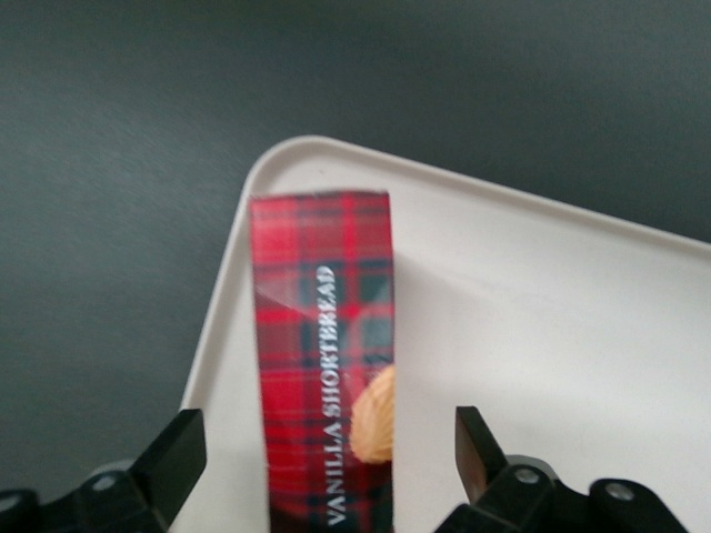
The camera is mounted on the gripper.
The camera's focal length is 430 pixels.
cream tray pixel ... [557, 332]
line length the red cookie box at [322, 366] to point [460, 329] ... 0.122 metres
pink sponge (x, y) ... not in this picture
